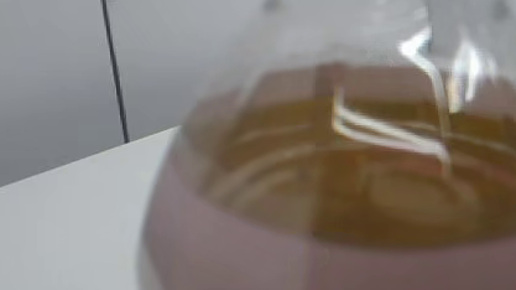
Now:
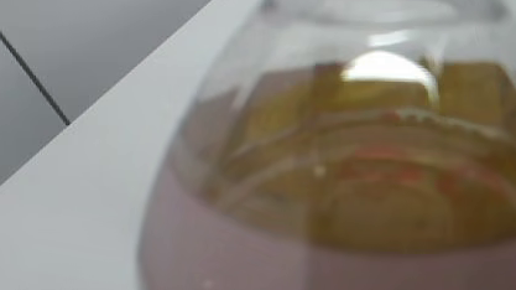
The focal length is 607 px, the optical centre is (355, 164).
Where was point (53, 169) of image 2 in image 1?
[101, 173]
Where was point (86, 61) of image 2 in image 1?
[168, 92]
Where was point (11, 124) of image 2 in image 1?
[77, 121]
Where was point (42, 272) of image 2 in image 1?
[53, 263]
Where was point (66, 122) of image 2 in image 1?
[125, 138]
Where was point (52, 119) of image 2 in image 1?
[114, 131]
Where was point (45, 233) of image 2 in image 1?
[70, 228]
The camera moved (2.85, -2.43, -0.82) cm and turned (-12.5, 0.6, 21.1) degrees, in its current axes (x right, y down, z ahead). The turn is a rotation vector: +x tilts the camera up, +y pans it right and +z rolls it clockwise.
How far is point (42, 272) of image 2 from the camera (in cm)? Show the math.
In image 1: (53, 263)
Lens distortion: small
With the camera's turn undone = (53, 263) rotated by (12.5, -0.6, -21.1) degrees = (85, 233)
Parallax in x = 85 - 42 = 43 px
Pixels from centre = 85 - 355 = -270 px
Depth = (focal length * move right - pixels from centre * move ahead) / parallax = (607 * 2.85 - (-270) * (-0.82)) / 43 = (1729.95 - 221.4) / 43 = 1508.55 / 43 = 35.1 cm
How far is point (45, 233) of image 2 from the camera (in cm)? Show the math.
In image 1: (70, 228)
Lens distortion: small
With the camera's turn undone = (70, 228) rotated by (12.5, -0.6, -21.1) degrees = (85, 197)
Parallax in x = 85 - 45 = 40 px
Pixels from centre = 85 - 355 = -270 px
Depth = (focal length * move right - pixels from centre * move ahead) / parallax = (607 * 2.85 - (-270) * (-0.82)) / 40 = (1729.95 - 221.4) / 40 = 1508.55 / 40 = 37.7 cm
